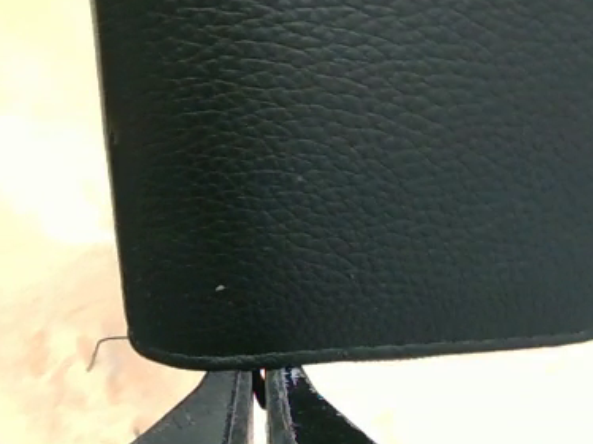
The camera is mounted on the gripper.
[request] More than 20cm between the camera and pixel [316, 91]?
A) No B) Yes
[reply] A) No
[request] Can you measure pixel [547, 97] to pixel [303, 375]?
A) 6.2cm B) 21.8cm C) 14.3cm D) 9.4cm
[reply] A) 6.2cm
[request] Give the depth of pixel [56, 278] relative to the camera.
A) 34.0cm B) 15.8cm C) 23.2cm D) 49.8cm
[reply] A) 34.0cm
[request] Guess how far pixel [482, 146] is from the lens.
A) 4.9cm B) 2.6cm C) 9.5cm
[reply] C) 9.5cm
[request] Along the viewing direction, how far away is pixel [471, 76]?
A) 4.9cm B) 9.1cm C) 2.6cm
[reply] B) 9.1cm
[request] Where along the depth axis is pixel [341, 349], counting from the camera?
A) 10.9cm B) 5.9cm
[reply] A) 10.9cm
